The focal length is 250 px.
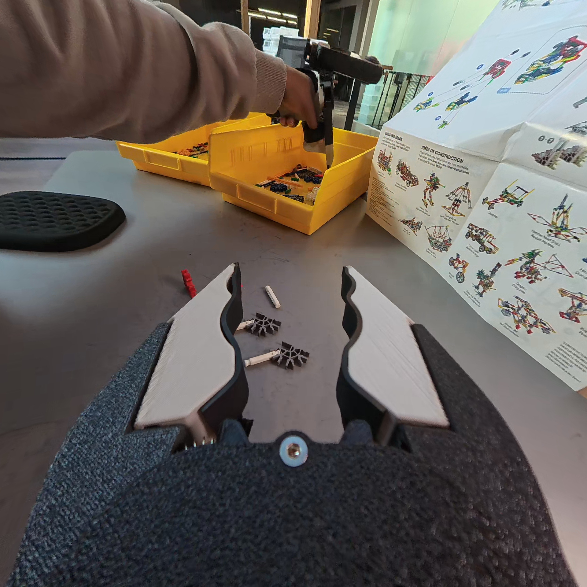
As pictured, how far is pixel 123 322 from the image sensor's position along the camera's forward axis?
9.41 inches

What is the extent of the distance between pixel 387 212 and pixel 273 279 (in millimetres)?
244

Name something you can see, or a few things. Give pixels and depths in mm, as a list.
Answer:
- loose white rod (272, 296): 276 mm
- folded instruction sheet (476, 197): 282 mm

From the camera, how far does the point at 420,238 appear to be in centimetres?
36.7

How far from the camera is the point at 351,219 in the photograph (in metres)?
0.45

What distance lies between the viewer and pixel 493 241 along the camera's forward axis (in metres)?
0.27

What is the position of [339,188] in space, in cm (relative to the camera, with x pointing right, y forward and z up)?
(7.4, 39.1, 16.7)

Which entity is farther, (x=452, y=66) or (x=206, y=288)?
(x=452, y=66)

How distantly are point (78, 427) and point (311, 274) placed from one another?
279 millimetres

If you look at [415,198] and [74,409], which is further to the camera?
[415,198]

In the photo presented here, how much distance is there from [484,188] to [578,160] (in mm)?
74

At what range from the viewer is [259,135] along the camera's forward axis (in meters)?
0.47

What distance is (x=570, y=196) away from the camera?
21.0cm

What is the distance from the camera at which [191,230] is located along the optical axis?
1.220 ft

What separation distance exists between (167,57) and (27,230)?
0.866ft

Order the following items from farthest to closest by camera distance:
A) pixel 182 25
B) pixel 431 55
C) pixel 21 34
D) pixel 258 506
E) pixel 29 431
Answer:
1. pixel 431 55
2. pixel 182 25
3. pixel 21 34
4. pixel 29 431
5. pixel 258 506

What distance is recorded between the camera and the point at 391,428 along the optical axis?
62mm

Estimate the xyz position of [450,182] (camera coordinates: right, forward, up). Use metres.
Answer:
(0.193, 0.302, 0.136)
